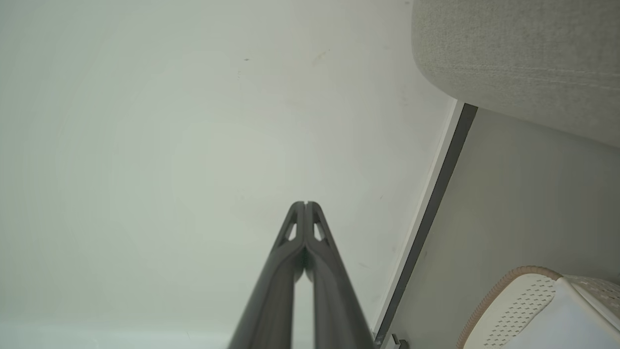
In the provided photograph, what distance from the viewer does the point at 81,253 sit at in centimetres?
72.2

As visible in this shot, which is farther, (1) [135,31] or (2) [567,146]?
(1) [135,31]

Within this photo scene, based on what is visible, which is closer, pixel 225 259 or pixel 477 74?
pixel 477 74

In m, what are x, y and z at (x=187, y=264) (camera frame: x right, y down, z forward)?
(-0.408, 0.298, 0.766)

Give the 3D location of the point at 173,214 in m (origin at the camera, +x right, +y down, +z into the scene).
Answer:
(-0.406, 0.118, 0.694)

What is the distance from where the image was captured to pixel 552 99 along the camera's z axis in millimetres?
177

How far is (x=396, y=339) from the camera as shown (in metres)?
0.92

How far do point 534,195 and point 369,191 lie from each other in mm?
368

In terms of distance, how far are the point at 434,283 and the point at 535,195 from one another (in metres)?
0.42

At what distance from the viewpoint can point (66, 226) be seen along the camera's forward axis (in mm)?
682

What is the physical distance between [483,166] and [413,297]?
537mm

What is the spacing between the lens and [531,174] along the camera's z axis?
0.48 m

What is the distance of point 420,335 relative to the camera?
0.78m

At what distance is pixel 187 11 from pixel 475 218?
33.18 inches

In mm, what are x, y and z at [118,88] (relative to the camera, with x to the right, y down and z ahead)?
(-452, -203, 560)

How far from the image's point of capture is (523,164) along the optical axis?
0.51m

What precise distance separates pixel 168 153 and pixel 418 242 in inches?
31.34

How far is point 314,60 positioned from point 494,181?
521mm

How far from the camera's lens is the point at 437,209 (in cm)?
73.4

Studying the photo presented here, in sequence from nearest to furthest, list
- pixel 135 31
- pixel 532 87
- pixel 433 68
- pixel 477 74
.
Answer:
pixel 532 87 → pixel 477 74 → pixel 433 68 → pixel 135 31

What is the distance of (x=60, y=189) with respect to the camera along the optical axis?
0.64 meters

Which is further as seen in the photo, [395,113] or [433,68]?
[395,113]

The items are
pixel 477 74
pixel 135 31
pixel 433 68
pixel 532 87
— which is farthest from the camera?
pixel 135 31
